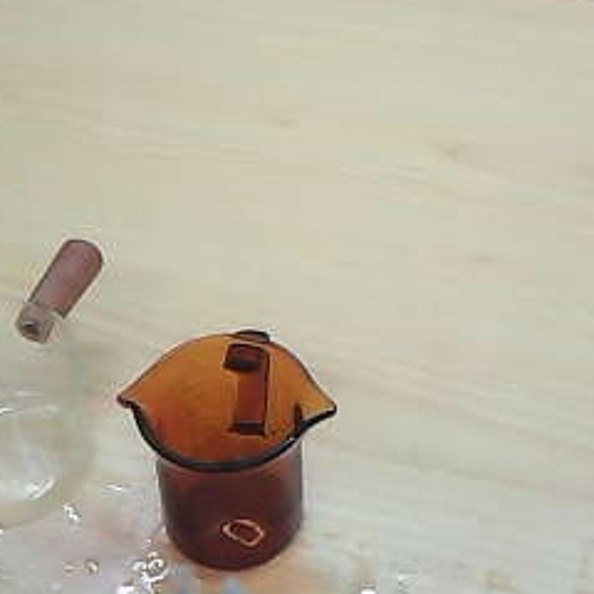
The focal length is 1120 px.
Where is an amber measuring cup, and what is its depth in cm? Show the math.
Position in the image: (226, 407)
Edges: (202, 336), (281, 547)
Apparent size = √((281 − 202)² + (547 − 336)²) = 225 px
True size ≈ 7.8 cm
Distance = focal length × true size / apparent size = 1120 × 7.8 / 225 = 38.8 cm
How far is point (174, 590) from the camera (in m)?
0.385
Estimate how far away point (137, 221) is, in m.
0.540
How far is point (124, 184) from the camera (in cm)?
56.3
